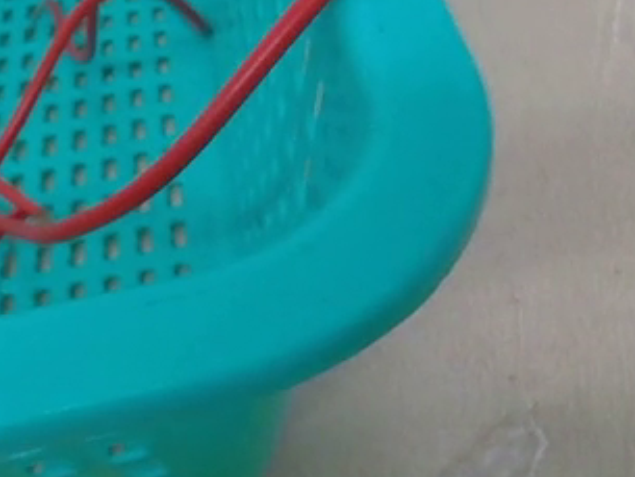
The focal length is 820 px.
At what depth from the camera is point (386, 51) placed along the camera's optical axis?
93 mm

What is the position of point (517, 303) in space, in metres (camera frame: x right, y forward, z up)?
(0.048, 0.198, -0.016)

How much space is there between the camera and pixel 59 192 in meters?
0.231

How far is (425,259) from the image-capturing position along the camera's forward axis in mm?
74

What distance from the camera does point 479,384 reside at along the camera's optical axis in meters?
0.184

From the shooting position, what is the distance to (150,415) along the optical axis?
0.225 ft

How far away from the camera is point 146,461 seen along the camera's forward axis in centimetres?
12.5

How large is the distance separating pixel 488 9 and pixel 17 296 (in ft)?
0.587

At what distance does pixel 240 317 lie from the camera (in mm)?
71

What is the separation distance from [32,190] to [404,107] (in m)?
0.171

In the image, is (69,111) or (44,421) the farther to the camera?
(69,111)

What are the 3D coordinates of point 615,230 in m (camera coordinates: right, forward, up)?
(0.077, 0.211, 0.002)

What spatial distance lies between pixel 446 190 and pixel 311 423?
0.113 metres

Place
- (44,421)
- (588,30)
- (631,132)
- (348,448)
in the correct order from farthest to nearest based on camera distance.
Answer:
1. (588,30)
2. (631,132)
3. (348,448)
4. (44,421)

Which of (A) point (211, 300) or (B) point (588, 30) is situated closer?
(A) point (211, 300)

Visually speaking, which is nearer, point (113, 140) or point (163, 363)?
point (163, 363)

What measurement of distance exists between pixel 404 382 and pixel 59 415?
12.7 centimetres

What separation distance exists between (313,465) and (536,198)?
0.314 ft

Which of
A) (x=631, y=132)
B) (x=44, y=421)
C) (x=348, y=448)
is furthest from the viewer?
(x=631, y=132)

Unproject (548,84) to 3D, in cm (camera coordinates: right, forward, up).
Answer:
(7.1, 25.1, 4.7)

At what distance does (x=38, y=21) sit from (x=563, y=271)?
0.656 ft

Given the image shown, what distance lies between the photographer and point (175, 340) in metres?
0.069

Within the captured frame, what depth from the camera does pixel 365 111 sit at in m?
0.090
